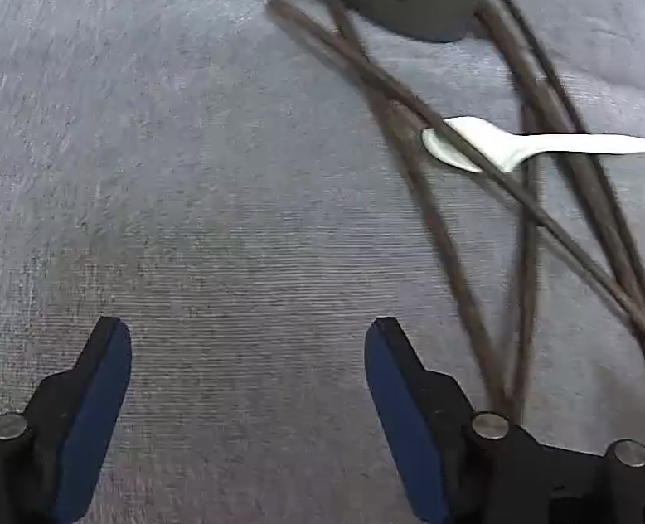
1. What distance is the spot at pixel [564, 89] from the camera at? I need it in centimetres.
26.0 cm
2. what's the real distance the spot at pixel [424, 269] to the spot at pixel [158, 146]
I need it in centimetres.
10.7 cm
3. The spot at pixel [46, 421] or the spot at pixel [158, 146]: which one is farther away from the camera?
the spot at pixel [158, 146]
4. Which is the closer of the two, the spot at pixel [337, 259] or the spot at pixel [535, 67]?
the spot at pixel [337, 259]
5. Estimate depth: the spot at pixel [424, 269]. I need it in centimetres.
18.5 cm
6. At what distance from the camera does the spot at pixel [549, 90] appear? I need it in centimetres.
25.6 cm
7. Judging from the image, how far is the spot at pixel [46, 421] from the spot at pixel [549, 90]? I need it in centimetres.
28.0 cm
